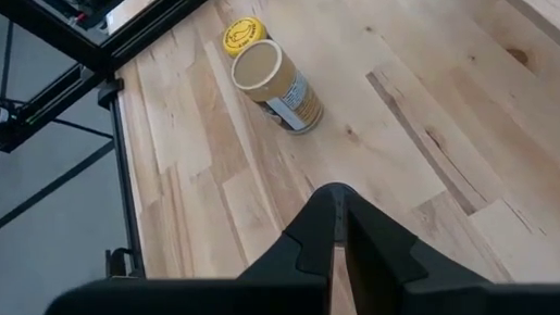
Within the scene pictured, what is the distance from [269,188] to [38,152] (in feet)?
8.216

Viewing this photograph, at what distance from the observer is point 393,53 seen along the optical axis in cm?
40.7

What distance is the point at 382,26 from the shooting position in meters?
0.428

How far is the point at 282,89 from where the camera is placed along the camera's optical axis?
346 millimetres

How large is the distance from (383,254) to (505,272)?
0.929 feet

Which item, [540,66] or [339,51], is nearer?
[540,66]

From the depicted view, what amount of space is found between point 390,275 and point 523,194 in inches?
11.88

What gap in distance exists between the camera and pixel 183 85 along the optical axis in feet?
1.858

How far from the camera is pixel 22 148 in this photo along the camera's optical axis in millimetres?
2511

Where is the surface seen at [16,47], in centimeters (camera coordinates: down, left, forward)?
(-96.0, 227.3, 317.2)

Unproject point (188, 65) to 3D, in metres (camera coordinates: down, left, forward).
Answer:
(-0.149, 0.147, 0.579)

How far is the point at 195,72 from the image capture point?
1.856ft

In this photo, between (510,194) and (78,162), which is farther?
(78,162)

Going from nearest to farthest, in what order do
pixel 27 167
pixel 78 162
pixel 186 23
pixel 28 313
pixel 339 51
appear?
pixel 339 51 → pixel 186 23 → pixel 28 313 → pixel 78 162 → pixel 27 167

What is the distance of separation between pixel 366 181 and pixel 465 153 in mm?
101

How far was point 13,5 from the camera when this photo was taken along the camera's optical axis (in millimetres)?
533

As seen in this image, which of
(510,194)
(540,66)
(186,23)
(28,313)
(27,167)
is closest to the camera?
(510,194)

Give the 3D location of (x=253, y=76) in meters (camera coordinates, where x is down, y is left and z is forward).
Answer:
(-0.080, 0.025, 0.348)

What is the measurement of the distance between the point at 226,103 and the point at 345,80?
0.576 feet

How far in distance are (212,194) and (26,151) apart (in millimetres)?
2566

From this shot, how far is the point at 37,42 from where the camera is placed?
3019 mm

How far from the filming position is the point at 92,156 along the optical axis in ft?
6.774

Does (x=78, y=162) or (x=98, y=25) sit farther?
(x=98, y=25)
